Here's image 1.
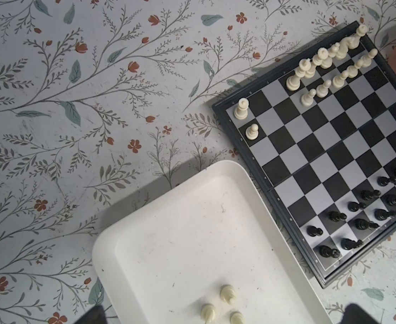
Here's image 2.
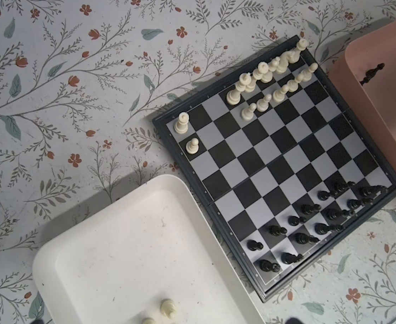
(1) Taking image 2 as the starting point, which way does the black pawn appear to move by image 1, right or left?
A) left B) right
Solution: B) right
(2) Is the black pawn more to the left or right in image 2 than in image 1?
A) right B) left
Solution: B) left
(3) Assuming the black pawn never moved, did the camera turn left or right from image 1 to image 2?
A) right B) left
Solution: A) right
